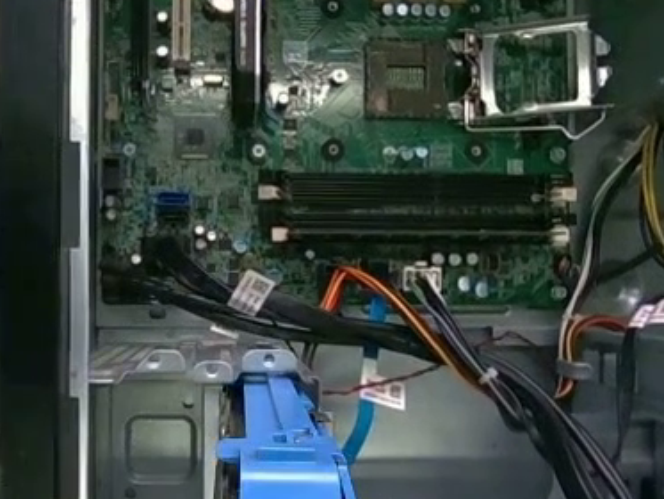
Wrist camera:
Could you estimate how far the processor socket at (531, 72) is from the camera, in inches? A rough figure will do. 16 in
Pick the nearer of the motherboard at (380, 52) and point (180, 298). point (180, 298)
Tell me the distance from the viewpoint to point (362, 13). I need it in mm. 384 mm
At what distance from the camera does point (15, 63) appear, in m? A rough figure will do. 0.20 m
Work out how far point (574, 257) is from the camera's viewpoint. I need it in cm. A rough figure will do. 40 cm
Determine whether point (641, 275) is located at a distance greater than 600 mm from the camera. no
